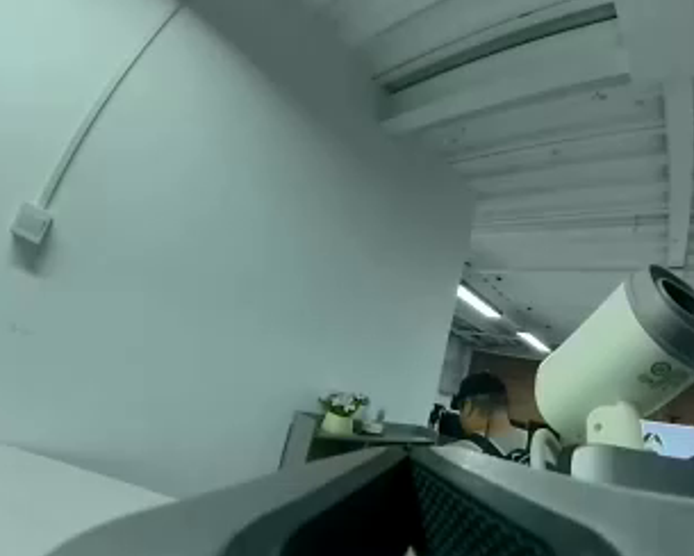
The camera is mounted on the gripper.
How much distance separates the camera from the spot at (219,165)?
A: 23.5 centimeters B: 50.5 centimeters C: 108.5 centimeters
C
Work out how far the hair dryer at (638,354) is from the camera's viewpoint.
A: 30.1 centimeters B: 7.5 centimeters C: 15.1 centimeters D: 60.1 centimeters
C
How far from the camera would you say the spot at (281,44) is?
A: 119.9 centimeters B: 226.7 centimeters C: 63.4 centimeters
A
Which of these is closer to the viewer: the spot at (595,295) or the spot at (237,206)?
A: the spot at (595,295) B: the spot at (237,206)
B
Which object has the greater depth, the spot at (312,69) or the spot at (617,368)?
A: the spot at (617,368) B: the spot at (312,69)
B
